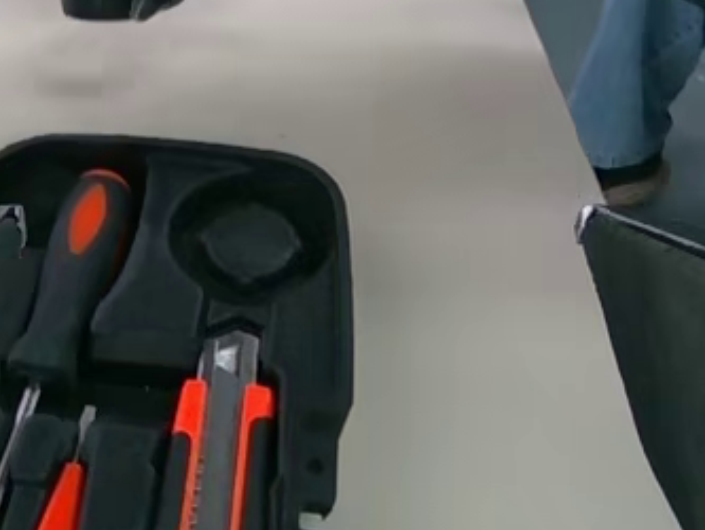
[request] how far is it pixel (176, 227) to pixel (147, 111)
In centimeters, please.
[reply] 9.1
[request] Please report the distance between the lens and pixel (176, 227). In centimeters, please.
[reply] 28.8
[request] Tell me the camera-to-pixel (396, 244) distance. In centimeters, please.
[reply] 32.0
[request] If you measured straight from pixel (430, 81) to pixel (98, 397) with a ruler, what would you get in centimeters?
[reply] 21.1
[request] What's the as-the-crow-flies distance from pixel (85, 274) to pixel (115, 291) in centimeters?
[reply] 1.2
